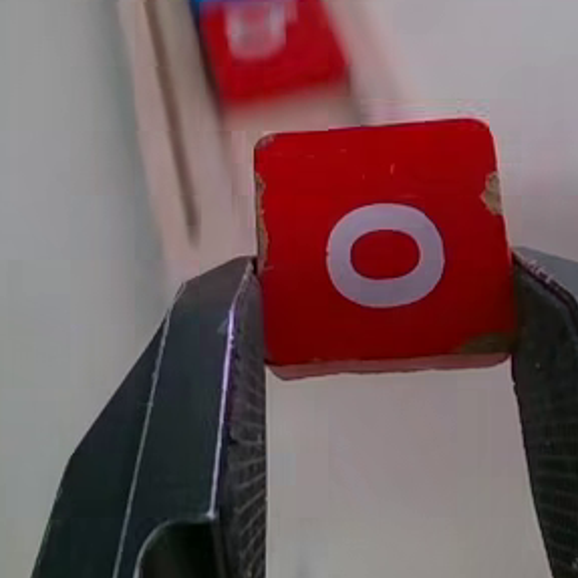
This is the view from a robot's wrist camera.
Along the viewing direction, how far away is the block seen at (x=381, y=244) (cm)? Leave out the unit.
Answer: 9.9
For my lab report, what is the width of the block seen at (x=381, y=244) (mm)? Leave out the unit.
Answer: 30
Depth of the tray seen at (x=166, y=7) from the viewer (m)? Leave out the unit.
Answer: 0.206
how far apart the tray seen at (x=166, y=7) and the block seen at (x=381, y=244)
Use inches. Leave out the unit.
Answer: 5.2
